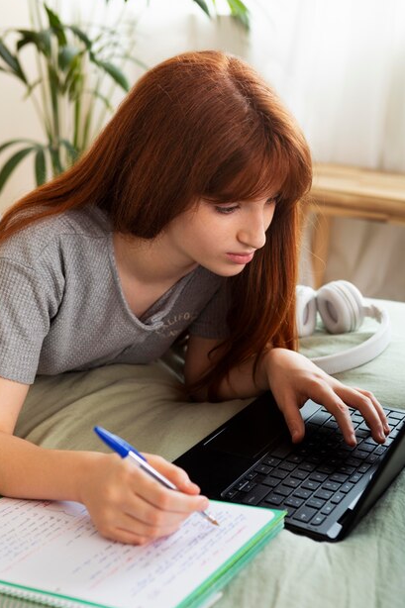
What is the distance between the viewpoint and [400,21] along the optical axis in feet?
7.52

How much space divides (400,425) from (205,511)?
36 centimetres

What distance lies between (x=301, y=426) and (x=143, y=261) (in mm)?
284

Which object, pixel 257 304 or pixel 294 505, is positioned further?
pixel 257 304

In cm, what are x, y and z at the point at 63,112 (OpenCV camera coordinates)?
(-47, -64, 288)

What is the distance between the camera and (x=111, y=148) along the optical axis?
3.22ft

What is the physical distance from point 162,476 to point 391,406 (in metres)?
0.48

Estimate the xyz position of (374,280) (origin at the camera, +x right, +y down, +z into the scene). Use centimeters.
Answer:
(51, -7, 254)

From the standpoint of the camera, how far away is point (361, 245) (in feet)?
8.34

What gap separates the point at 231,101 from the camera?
911 millimetres

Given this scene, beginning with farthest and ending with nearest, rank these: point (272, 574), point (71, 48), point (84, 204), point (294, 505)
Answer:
point (71, 48), point (84, 204), point (294, 505), point (272, 574)

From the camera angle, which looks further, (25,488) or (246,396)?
(246,396)

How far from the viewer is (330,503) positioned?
0.80 metres

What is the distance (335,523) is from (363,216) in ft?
4.99

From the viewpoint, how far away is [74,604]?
610 millimetres

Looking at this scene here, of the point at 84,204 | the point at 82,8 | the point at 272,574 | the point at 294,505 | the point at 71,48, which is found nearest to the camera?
the point at 272,574

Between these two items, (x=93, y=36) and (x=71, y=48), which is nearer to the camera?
(x=71, y=48)

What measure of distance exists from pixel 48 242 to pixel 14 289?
0.08m

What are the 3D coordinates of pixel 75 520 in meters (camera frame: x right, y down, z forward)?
(-0.11, 0.19, 0.74)

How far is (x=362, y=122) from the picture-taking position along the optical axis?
7.99ft

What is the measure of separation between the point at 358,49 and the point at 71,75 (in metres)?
0.79

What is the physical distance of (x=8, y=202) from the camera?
2973 mm

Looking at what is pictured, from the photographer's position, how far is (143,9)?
2638 millimetres
